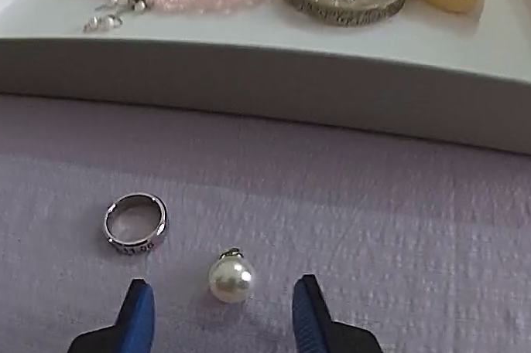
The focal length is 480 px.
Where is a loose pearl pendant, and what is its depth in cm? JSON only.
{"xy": [229, 276], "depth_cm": 13.1}
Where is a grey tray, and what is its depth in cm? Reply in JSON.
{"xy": [265, 90], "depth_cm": 16.7}
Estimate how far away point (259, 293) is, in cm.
13.6
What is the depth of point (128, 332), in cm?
9.3
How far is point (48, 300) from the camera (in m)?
0.140
